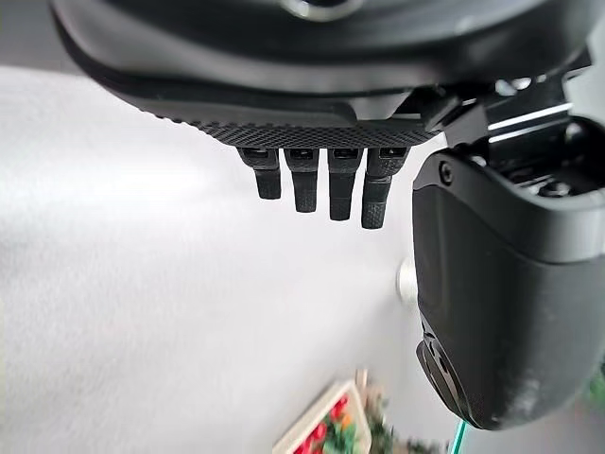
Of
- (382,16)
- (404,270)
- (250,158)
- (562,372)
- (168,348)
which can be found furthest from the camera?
(404,270)

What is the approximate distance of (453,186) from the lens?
0.079 meters

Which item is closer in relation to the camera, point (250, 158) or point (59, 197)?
point (250, 158)

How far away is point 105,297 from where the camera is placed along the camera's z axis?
21.23 inches

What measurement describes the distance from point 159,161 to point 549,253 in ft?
2.260

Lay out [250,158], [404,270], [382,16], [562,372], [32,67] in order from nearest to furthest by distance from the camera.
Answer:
[382,16] → [562,372] → [250,158] → [32,67] → [404,270]

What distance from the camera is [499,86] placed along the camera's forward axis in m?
0.061

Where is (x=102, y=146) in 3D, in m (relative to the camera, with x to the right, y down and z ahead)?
(-0.396, -0.168, 0.534)

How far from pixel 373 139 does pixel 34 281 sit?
2.017 feet

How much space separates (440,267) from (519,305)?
0.026 m

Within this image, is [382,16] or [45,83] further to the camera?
[45,83]

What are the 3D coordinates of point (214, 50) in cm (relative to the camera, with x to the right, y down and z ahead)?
(-1.8, -3.2, 5.0)

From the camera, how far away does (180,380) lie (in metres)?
0.646

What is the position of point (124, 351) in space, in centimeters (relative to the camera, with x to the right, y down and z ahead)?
(-37.7, 22.4, 56.4)

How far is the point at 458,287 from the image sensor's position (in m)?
0.087

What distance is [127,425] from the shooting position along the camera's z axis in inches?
22.27

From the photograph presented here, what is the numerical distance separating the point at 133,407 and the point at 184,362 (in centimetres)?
11.7

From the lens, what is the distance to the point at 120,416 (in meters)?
0.558

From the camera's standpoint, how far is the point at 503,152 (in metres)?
0.068

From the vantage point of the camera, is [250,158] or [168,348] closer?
[250,158]

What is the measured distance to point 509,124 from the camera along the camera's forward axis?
65mm

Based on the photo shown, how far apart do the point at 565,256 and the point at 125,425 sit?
29.77 inches

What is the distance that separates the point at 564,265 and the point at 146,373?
72.2cm
